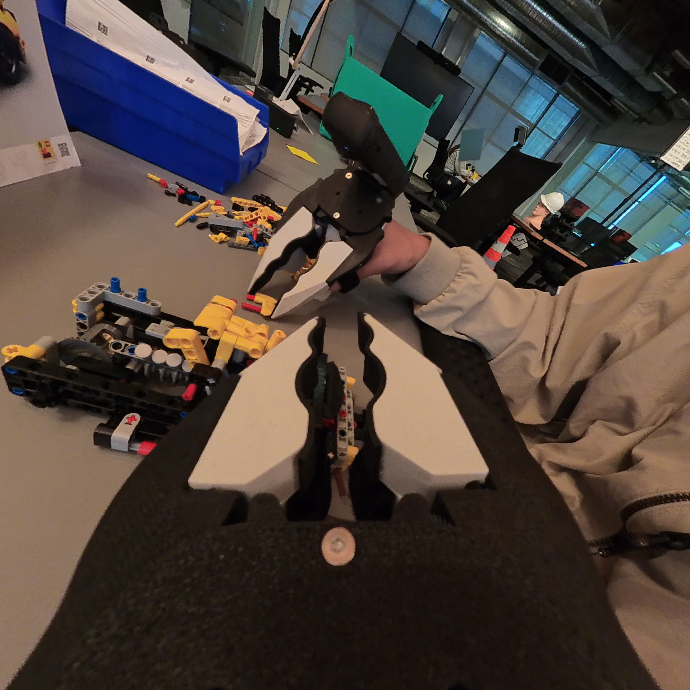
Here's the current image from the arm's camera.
[request] please estimate depth for point (14, 618)
In cm, please.
[reply] 10.9 cm.
[request] Next, the distance between point (597, 36) and point (130, 199). In cm, please.
[reply] 590.3 cm.
[request] Work out how far point (441, 13) is from the camera's viewpoint. In cm, please.
[reply] 469.9 cm.
[request] Find the distance between point (392, 520) and the camera. In cm, please.
[reply] 5.7 cm.
[request] Along the viewing direction, how far away is point (529, 193) (cm)?
[reply] 101.6 cm.
[request] Which of these two is further from the camera: point (22, 477), point (597, 36)?
[reply] Point (597, 36).
[request] How far does point (130, 199) lie from the point of view of this shot (cm)?
[reply] 32.0 cm.
[request] Estimate, in the real 3D scene, the distance from point (529, 193) to point (392, 520). In cm, please.
[reply] 128.4 cm.
